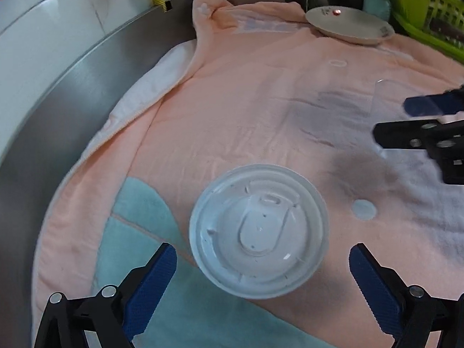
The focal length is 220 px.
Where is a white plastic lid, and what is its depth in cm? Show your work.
Location: (258, 229)
Edges: (189, 231), (328, 231)
Span in pixels = 328 - 189 = 139 px
True span ≈ 9.6 cm
Distance = focal length × true span / span in pixels = 220 × 9.6 / 139 = 15.2 cm
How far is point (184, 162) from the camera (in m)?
0.199
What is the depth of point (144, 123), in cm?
21.9
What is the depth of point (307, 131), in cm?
20.4
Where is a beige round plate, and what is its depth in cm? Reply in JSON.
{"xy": [346, 23], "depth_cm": 34.4}
